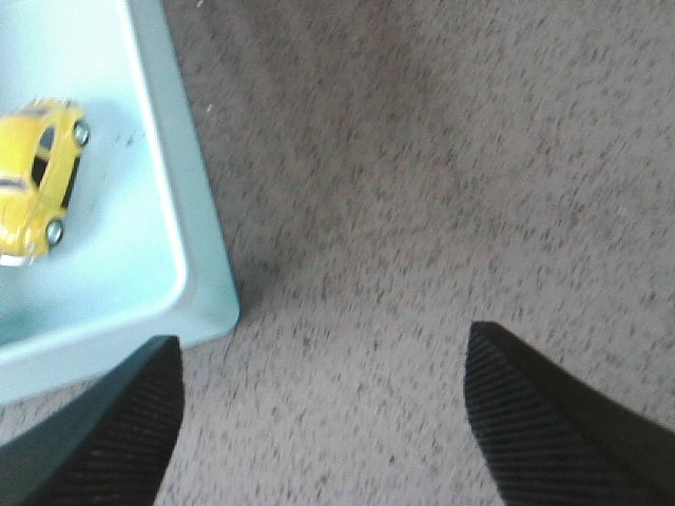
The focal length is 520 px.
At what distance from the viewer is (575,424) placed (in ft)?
0.24

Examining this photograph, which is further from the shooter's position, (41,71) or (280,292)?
(41,71)

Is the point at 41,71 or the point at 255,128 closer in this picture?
the point at 255,128

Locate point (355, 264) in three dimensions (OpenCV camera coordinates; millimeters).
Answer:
(10, 20, 298)

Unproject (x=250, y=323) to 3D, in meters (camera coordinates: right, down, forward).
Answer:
(-0.050, 0.053, 0.294)

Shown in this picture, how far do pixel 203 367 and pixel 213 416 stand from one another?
27mm

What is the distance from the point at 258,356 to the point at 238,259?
0.06 m

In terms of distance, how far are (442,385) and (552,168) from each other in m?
0.14

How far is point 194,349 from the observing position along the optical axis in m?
0.29

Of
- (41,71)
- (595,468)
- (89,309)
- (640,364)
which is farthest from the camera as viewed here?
(41,71)

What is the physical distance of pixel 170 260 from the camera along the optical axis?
0.31m

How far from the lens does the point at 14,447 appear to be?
0.07m

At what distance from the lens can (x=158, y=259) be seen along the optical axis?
0.31 metres

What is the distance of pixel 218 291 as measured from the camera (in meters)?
0.25

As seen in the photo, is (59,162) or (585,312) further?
(59,162)

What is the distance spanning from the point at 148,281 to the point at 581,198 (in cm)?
25.5

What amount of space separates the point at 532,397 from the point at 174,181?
165 millimetres

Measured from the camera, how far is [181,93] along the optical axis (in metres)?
0.33

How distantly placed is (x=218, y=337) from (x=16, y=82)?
244 mm

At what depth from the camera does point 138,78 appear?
0.704ft

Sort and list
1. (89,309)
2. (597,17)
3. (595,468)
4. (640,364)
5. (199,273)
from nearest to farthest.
(595,468), (199,273), (640,364), (89,309), (597,17)

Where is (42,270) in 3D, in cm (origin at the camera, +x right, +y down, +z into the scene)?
(-18.0, 2.5, 31.8)

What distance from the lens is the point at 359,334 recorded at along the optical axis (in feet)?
0.93
